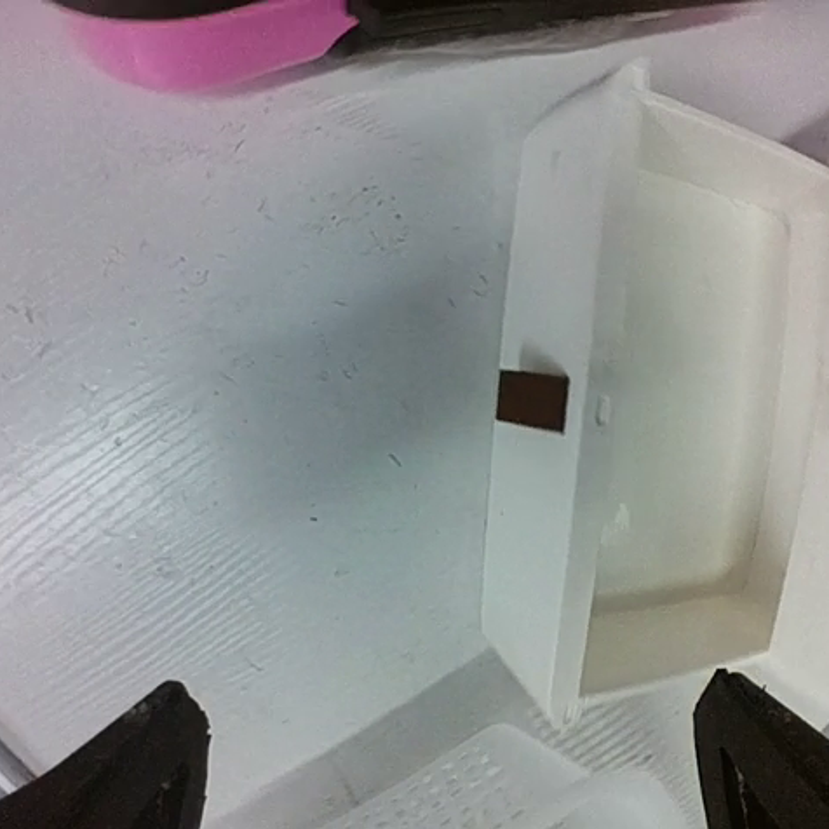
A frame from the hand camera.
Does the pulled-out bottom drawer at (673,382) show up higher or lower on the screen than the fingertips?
higher
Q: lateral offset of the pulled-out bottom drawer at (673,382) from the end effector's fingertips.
right 0.112 metres
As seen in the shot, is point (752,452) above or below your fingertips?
above
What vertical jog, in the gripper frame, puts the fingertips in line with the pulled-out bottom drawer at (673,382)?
down 0.023 metres
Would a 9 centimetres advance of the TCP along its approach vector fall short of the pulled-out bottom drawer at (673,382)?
yes
